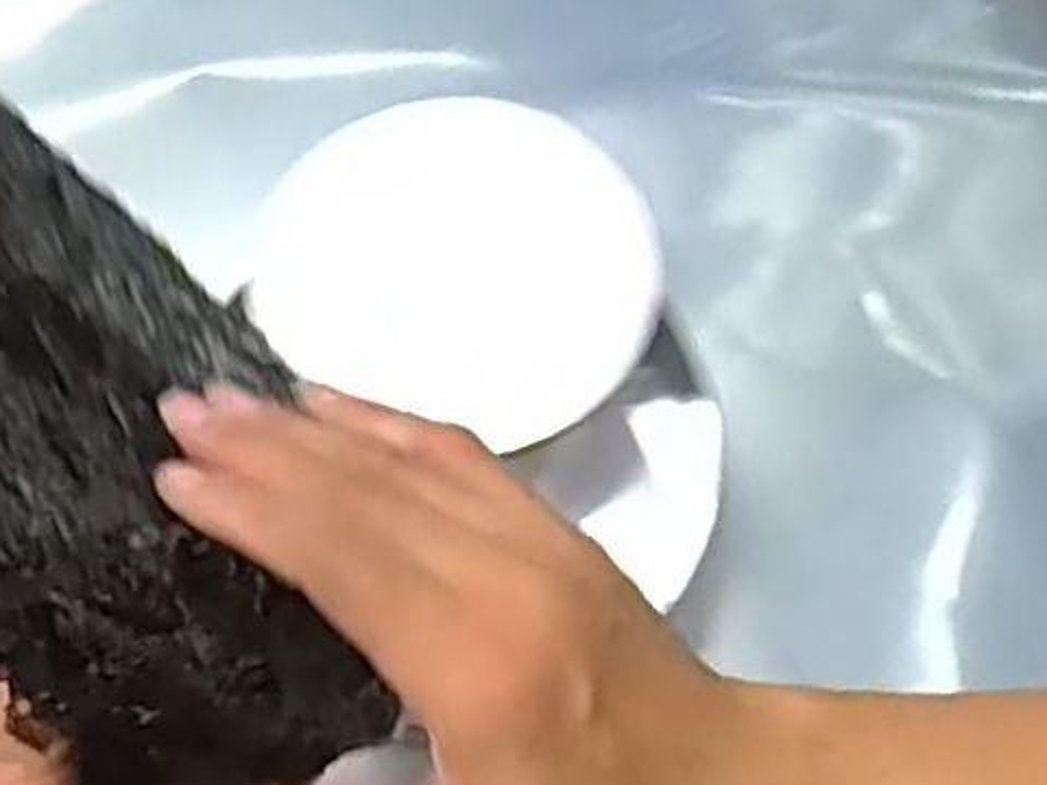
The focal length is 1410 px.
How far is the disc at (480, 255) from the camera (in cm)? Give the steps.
Edge pixels: (246, 286), (665, 286)
Real size ≈ 14.9 cm
Size in the image = 665 − 246 = 419 px
Distance = focal length × real size ÷ size in the image = 1410 × 14.9 ÷ 419 = 50.1 cm
